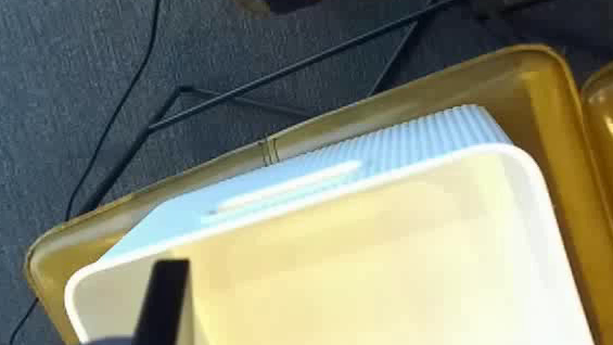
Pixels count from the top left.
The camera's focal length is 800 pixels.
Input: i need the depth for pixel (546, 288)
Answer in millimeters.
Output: 561 mm
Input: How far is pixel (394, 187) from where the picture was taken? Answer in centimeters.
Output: 60.3 cm
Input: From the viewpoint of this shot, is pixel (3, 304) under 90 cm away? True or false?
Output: false
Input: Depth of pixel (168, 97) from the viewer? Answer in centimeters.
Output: 137.1 cm
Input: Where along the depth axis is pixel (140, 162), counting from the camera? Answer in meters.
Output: 1.401 m
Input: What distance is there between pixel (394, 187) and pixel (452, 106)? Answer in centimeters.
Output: 7.3 cm
